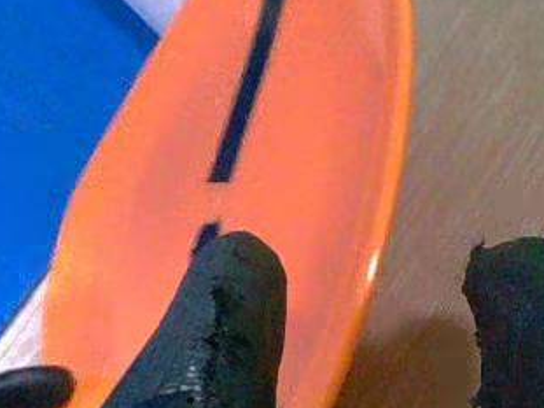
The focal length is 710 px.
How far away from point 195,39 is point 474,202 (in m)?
0.136

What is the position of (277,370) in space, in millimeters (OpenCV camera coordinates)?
(1, 19, 81)

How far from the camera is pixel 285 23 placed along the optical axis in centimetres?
22.2

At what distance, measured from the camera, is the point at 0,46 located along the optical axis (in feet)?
1.216

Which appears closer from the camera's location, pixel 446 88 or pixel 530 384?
pixel 530 384

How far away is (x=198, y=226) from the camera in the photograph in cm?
25.7

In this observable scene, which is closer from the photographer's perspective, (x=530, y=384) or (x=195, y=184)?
(x=530, y=384)

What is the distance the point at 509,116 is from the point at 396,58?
0.306 feet

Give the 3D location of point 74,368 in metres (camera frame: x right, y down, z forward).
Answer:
(-0.080, 0.067, 0.295)

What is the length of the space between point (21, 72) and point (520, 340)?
0.348 metres

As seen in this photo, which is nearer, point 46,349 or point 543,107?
point 543,107

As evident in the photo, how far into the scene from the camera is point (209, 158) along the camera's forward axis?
0.846 ft

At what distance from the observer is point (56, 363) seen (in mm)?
303

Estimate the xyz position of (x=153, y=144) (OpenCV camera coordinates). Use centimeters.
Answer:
(-4.8, -2.4, 29.6)

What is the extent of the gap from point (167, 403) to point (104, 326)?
0.244 metres

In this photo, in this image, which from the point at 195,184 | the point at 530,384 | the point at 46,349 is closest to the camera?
the point at 530,384

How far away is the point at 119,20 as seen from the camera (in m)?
0.391

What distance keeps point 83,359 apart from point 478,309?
0.231 meters

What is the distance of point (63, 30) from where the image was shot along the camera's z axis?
381mm

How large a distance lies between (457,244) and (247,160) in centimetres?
7.6

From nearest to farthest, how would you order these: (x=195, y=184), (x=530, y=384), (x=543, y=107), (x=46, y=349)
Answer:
1. (x=530, y=384)
2. (x=543, y=107)
3. (x=195, y=184)
4. (x=46, y=349)

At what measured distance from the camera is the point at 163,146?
290mm

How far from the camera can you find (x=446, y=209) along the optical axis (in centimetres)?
19.7
